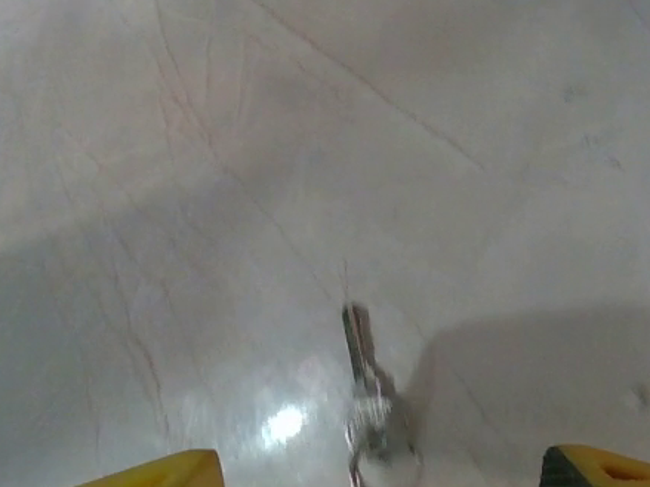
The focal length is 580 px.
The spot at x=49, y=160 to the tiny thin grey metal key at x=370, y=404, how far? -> 11.6 centimeters.
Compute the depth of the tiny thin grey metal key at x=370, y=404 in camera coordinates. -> 12.8 centimeters.
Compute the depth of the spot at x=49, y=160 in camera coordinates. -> 17.3 centimeters.
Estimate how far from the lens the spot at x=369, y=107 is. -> 13.4 centimeters.
